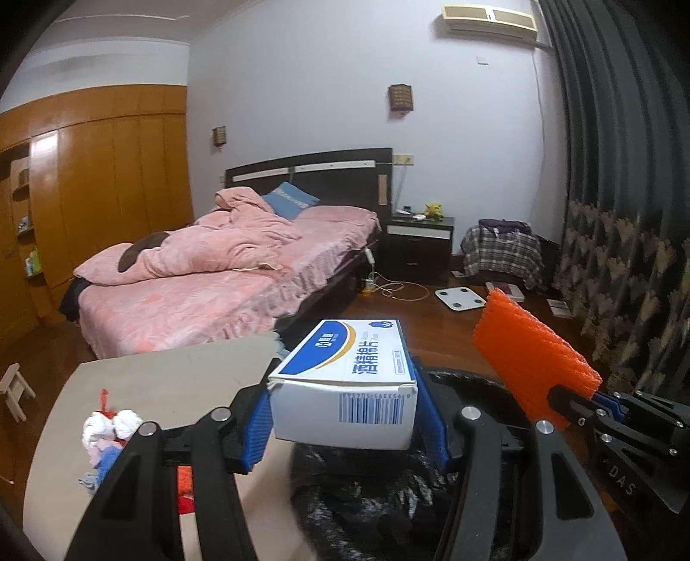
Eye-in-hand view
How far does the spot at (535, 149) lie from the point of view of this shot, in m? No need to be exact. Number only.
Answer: 1.4
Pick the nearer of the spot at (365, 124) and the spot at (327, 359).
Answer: spot at (327, 359)
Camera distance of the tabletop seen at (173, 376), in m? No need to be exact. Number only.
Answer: 0.4
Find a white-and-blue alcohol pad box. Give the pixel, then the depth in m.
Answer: (345, 380), 0.1 m
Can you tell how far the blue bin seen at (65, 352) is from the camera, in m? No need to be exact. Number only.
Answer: Not in frame.
